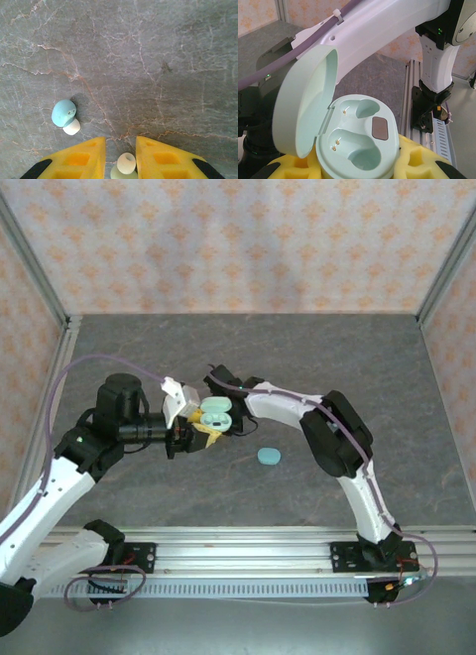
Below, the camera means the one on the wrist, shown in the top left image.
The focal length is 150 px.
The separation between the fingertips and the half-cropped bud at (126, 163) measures 1.3cm.
